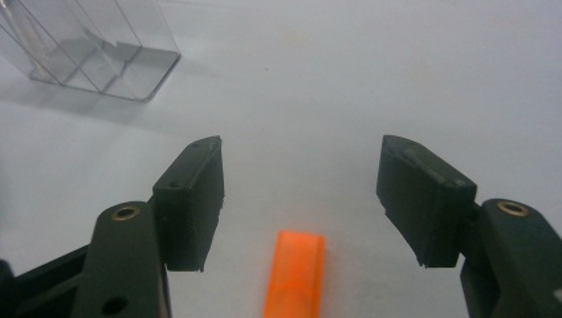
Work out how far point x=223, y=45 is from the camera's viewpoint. 9.8 inches
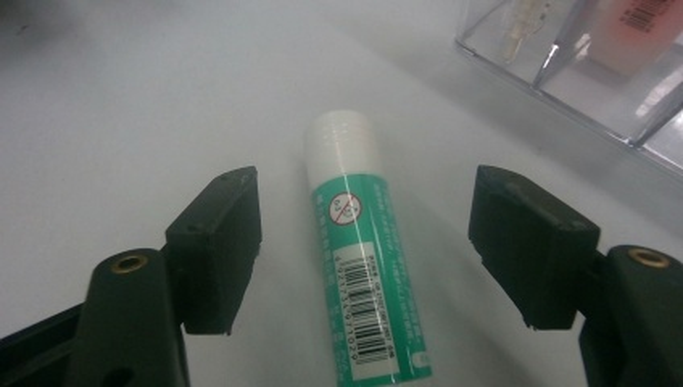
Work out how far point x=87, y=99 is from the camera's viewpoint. 6.5 inches
